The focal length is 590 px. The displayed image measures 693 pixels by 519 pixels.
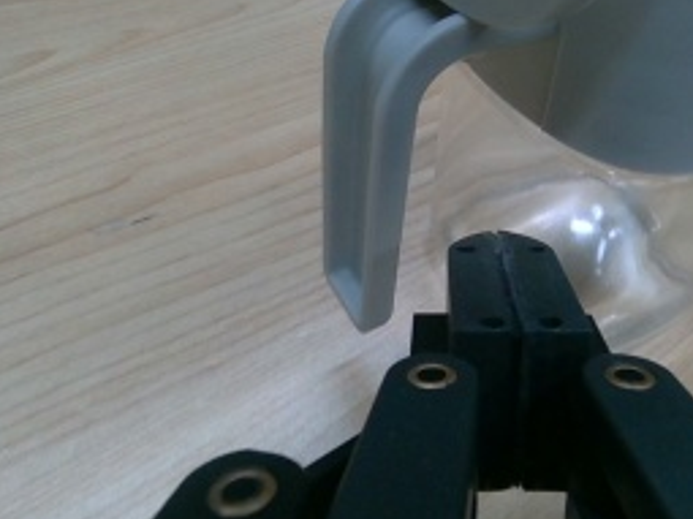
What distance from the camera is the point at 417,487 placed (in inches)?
2.19

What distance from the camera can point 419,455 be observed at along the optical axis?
6.0 centimetres

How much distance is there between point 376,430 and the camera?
0.212ft

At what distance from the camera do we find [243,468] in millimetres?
63

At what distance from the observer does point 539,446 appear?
82 millimetres

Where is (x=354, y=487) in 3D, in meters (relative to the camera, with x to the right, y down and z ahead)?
(0.001, 0.021, 0.056)

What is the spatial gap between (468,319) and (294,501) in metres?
0.038

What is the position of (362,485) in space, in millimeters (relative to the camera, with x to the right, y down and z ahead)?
(2, 21, 57)

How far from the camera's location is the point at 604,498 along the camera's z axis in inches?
2.62

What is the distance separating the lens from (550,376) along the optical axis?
8.0 cm

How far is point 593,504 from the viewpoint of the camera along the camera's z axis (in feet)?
0.223

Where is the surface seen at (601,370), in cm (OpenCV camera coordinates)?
(3.3, 1.4, 7.2)

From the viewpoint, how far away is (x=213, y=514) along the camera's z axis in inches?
2.25
